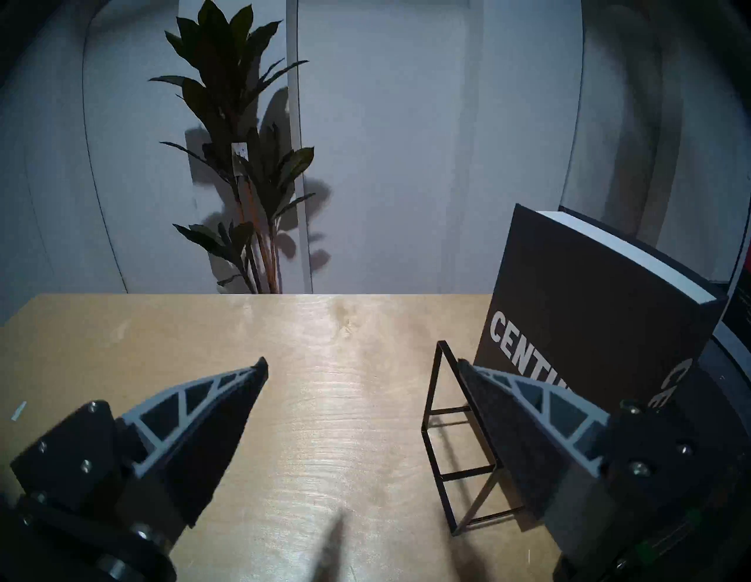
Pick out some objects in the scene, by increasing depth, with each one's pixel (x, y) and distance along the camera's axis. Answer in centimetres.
black book: [592, 310], 15.3 cm
green potted plant: [224, 54], 79.3 cm

